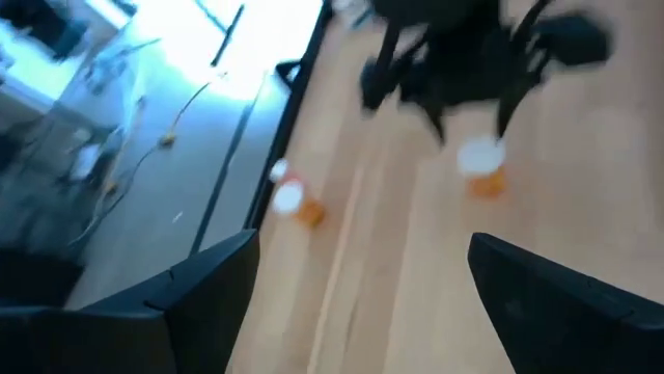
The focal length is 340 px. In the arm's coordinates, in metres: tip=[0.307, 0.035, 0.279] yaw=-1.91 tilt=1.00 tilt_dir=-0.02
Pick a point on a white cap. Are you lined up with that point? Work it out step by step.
White cap: pixel (288, 196)
Going straight down, the gripper lands at: (476, 354)
Offset right in the picture: about -0.186 m
Offset up in the picture: about 0.194 m
Picture right, in the arm's axes = (cos(yaw), sin(yaw)) = (cos(-1.91), sin(-1.91)) = (-0.333, -0.943)
Picture up, in the arm's axes = (-sin(yaw), cos(yaw)) = (0.943, -0.333)
Move = offset right * picture right + offset up * picture up = -0.186 * (-0.333, -0.943) + 0.194 * (0.943, -0.333) = (0.245, 0.111) m
Goal = tip + move = (0.307, 0.035) + (0.245, 0.111) = (0.552, 0.146) m
Distance to move = sqrt(0.245^2 + 0.111^2) = 0.269 m
Lined up (within 0.02 m)? 0.269 >= 0.02, so no
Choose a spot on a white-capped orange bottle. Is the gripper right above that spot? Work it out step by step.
White-capped orange bottle: pixel (480, 159)
Going straight down, the gripper lands at: (476, 354)
Offset right in the picture: about 0.050 m
Offset up in the picture: about 0.169 m
Picture right, in the arm's axes = (cos(yaw), sin(yaw)) = (cos(-1.91), sin(-1.91)) = (-0.333, -0.943)
Picture up, in the arm's axes = (-sin(yaw), cos(yaw)) = (0.943, -0.333)
Move = offset right * picture right + offset up * picture up = 0.050 * (-0.333, -0.943) + 0.169 * (0.943, -0.333) = (0.143, -0.103) m
Goal = tip + move = (0.307, 0.035) + (0.143, -0.103) = (0.450, -0.068) m
Distance to move = sqrt(0.143^2 + (-0.103)^2) = 0.176 m
Lined up (within 0.02 m)? 0.176 >= 0.02, so no
